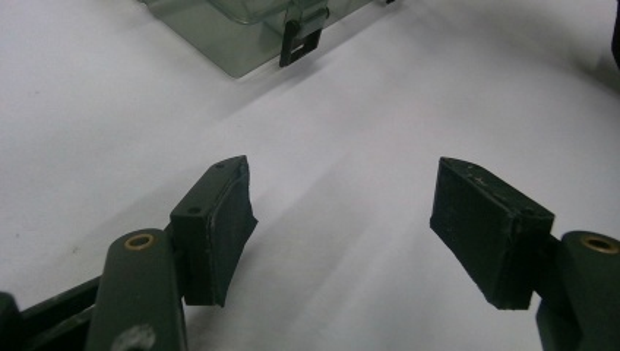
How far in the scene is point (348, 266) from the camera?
12.3 cm

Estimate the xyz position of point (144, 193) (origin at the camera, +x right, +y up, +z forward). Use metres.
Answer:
(-0.060, -0.007, 0.115)

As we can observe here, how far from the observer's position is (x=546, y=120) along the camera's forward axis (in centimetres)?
21.3

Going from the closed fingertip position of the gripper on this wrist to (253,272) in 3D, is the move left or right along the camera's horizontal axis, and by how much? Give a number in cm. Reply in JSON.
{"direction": "left", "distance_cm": 3.0}

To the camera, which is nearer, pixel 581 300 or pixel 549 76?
pixel 581 300

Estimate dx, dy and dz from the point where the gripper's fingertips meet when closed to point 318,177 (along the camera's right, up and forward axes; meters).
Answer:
(-0.006, 0.001, 0.028)

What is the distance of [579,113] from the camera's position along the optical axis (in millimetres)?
231

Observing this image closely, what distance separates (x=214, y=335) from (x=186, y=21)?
0.13 m

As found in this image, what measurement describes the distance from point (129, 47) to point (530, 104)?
247mm

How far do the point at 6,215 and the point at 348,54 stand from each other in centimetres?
17.0

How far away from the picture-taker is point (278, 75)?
0.535ft

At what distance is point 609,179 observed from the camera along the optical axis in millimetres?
200

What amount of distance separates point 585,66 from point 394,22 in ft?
0.61

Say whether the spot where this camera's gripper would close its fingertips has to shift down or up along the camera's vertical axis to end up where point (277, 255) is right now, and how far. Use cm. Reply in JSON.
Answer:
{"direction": "down", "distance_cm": 2.7}

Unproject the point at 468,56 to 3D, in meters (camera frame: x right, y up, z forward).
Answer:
(0.114, 0.086, 0.226)

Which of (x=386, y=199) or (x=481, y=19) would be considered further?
(x=481, y=19)

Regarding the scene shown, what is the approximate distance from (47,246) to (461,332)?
148 millimetres

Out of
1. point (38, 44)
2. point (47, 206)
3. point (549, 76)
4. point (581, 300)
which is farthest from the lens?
point (549, 76)

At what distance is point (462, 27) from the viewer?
0.25 metres

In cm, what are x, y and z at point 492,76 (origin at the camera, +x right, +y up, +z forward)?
(12.8, 7.0, 22.2)

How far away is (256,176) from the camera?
0.430 ft

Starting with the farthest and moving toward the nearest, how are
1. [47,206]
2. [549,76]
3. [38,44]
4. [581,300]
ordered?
[549,76]
[38,44]
[47,206]
[581,300]

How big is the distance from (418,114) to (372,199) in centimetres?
6.8

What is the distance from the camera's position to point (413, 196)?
5.87 inches

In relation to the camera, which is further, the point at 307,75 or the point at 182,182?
the point at 307,75

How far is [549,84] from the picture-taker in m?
0.24

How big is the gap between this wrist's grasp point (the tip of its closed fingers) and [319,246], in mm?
29
